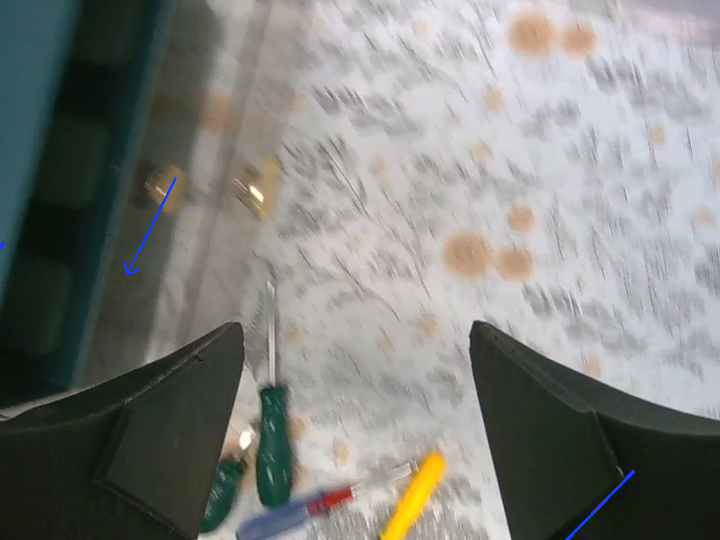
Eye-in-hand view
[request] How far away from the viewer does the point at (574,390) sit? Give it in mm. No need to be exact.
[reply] About 87 mm
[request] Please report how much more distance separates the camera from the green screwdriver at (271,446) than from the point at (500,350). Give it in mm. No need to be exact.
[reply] About 238 mm
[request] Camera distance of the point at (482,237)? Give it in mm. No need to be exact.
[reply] About 374 mm
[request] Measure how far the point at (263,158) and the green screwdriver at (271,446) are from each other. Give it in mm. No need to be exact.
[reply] About 247 mm
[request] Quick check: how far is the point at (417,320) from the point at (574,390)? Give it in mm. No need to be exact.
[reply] About 289 mm
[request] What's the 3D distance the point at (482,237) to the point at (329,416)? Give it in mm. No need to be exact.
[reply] About 200 mm
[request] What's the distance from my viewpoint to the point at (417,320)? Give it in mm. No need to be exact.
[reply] About 375 mm
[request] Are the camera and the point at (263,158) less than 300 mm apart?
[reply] Nope
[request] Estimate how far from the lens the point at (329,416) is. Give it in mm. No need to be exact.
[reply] About 377 mm
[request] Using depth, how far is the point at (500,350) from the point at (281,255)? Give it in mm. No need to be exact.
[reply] About 295 mm
